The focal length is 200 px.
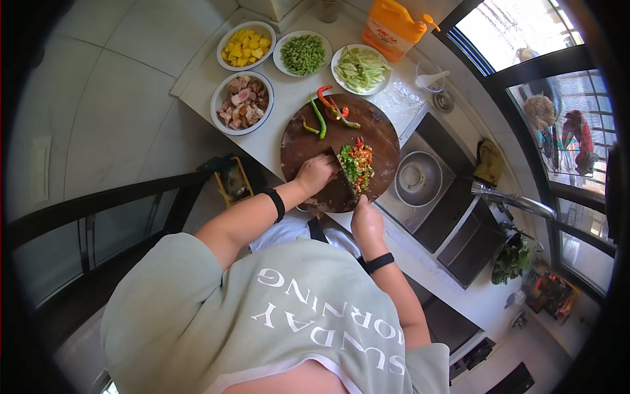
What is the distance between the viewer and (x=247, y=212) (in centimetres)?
37.8

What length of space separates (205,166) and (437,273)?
1.11m

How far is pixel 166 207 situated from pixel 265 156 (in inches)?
46.64

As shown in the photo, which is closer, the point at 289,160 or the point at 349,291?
the point at 349,291

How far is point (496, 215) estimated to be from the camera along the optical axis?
59.3 centimetres

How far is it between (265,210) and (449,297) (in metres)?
0.86

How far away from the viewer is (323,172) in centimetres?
47.2

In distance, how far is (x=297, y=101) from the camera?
21.78 inches

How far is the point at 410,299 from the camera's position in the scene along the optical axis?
0.34m

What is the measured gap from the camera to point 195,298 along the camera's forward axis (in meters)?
0.17

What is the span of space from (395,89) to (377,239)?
17.94 inches

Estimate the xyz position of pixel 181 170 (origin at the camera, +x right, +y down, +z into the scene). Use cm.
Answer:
(-62.6, -10.8, 80.5)

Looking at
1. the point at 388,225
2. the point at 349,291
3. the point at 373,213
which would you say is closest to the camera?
the point at 349,291

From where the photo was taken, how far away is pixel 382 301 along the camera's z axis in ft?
0.87

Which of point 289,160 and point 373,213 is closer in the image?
point 373,213

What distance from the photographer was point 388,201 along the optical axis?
815 mm

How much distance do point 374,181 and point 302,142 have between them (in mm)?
230

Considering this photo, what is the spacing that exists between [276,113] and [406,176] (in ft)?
1.88

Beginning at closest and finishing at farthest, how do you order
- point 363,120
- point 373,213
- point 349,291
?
point 349,291, point 373,213, point 363,120

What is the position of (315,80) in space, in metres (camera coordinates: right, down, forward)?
(0.004, -0.338, 0.537)

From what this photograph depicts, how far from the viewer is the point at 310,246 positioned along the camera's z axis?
13.13 inches

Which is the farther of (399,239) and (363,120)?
(399,239)

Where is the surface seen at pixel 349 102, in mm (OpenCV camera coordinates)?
(97, -252, 514)
